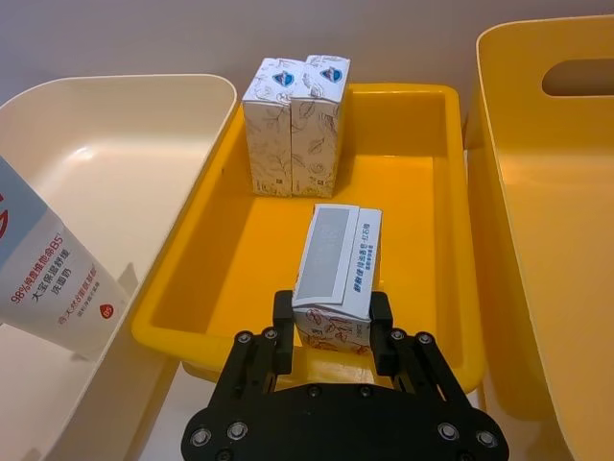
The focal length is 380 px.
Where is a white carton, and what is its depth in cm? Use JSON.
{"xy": [331, 298], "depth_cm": 16.1}
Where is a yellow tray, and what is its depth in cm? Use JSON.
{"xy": [233, 250], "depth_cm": 30.3}
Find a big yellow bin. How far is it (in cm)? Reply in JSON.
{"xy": [540, 146], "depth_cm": 32.6}
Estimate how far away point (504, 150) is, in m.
0.334
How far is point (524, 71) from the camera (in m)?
0.282
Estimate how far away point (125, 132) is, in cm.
41.2
